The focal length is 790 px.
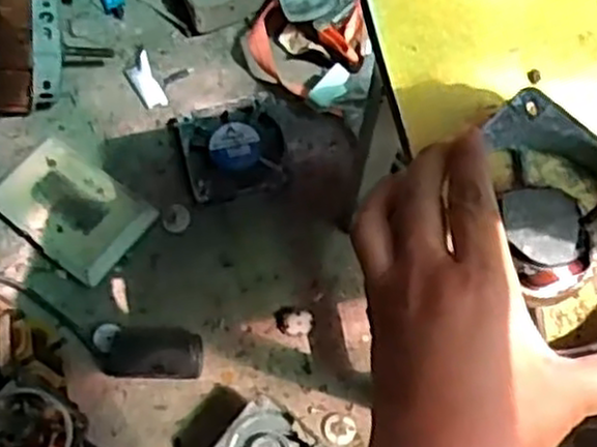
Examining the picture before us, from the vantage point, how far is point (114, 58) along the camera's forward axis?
88.9 cm

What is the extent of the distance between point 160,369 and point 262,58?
350 mm

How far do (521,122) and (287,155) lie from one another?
1.579 feet

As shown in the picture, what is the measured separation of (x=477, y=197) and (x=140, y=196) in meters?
0.557

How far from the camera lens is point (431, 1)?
42.2 cm

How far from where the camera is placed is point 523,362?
0.308 m

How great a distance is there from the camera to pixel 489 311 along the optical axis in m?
0.308

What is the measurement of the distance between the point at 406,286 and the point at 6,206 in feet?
1.969

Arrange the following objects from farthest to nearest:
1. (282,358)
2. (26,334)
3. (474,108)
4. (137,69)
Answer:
(137,69)
(282,358)
(26,334)
(474,108)

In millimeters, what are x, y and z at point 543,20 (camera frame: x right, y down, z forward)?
(130, -108, 421)

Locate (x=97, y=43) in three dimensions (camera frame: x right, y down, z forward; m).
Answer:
(-0.231, -0.207, 0.906)

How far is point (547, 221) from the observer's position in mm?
362

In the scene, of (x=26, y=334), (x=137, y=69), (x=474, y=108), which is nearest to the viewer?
(x=474, y=108)

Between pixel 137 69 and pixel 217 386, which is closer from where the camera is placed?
pixel 217 386

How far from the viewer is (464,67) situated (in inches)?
16.21

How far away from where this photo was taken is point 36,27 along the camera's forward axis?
776mm

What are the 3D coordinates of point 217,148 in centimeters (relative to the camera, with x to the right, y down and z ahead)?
(-8.6, -8.0, 83.5)

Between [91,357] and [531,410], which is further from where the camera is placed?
[91,357]

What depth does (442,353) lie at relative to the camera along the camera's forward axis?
304mm

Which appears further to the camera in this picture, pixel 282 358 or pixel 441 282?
pixel 282 358

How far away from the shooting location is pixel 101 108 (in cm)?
87.6

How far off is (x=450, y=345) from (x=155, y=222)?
0.563 m

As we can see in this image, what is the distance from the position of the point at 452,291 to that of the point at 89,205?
0.570 m
